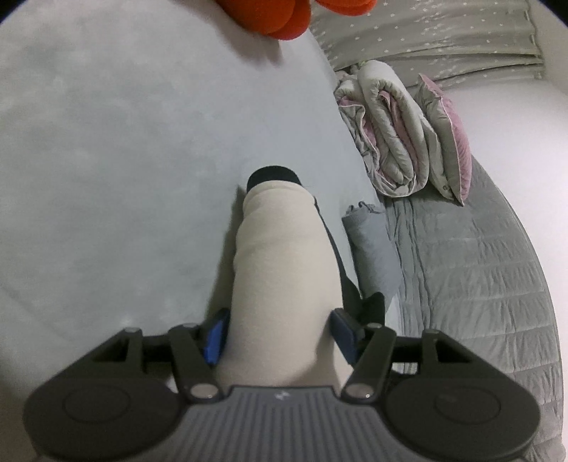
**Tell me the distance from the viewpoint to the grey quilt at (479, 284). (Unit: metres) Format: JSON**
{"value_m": 0.729}

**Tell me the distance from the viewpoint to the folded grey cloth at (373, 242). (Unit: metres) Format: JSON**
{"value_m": 0.429}

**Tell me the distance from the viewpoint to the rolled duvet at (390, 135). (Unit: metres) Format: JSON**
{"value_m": 0.817}

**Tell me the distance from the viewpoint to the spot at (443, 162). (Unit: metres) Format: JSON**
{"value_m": 0.874}

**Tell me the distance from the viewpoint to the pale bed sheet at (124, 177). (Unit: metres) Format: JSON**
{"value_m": 0.103}

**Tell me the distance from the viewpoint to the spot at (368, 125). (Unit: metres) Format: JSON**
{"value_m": 0.823}

